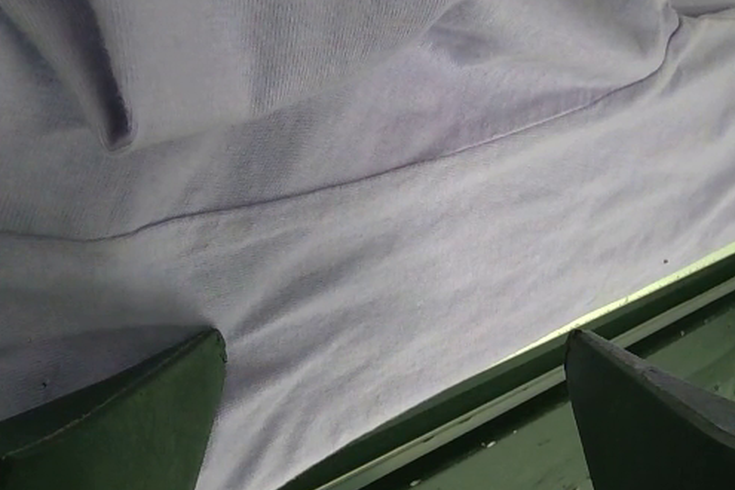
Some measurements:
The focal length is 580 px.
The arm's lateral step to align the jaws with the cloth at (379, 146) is 0.3 centimetres left.
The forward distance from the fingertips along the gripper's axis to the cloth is 4.2 centimetres.
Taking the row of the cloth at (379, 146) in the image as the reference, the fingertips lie below it.
